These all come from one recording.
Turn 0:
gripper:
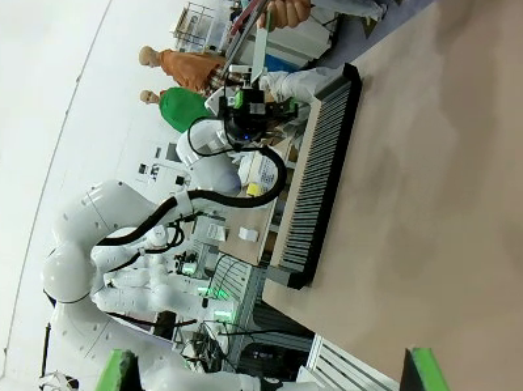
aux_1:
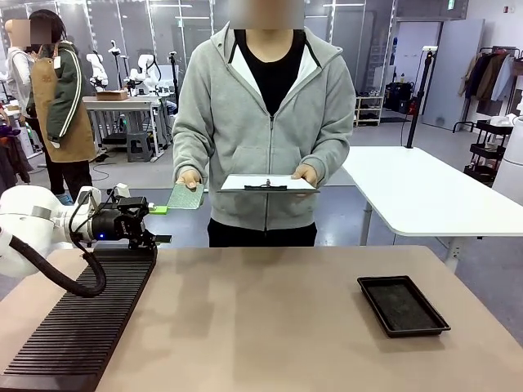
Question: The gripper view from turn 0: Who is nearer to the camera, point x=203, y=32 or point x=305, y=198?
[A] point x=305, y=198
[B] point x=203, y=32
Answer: [A]

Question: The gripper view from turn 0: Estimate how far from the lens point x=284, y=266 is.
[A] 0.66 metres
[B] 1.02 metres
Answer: [B]

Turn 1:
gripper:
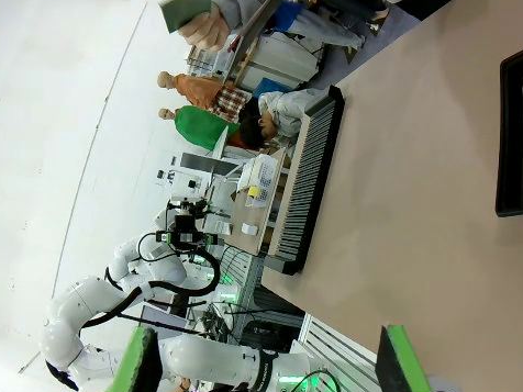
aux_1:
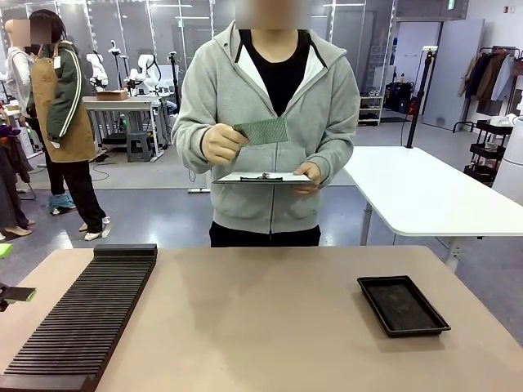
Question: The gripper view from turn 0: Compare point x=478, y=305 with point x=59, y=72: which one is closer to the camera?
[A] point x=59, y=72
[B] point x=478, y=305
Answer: [B]

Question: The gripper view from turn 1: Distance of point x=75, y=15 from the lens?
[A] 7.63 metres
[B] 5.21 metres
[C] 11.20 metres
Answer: [B]

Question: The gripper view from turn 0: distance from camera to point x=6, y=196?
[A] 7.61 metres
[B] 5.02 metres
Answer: [B]

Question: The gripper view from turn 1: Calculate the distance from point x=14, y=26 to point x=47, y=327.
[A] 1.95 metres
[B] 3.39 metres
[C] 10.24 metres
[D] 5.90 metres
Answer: [D]

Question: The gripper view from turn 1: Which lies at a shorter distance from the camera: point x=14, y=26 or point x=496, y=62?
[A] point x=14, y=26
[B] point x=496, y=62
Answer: [B]

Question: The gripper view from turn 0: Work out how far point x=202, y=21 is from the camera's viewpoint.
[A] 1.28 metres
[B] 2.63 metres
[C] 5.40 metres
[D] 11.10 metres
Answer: [C]

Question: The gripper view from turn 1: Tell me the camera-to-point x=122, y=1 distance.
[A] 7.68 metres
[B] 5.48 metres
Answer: [B]

